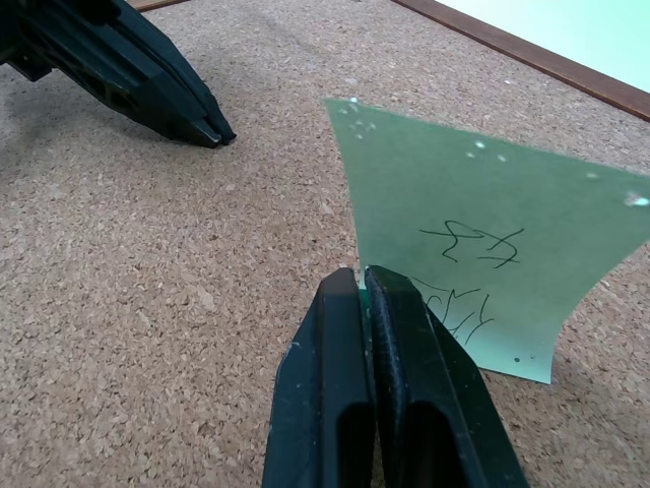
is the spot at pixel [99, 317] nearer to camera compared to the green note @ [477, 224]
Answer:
no
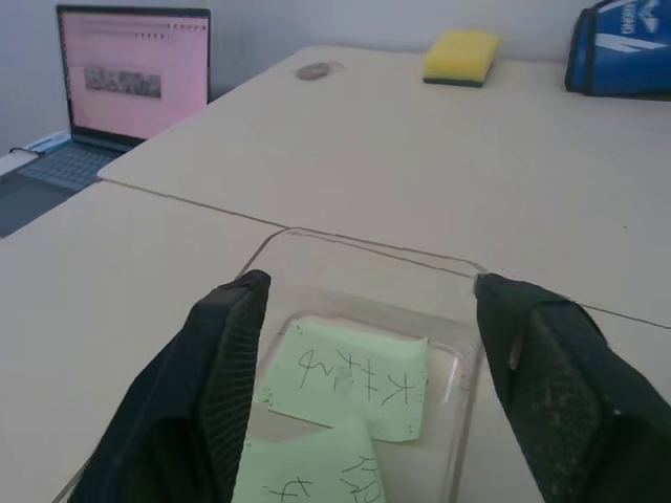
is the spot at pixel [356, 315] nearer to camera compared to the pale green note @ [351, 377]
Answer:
no
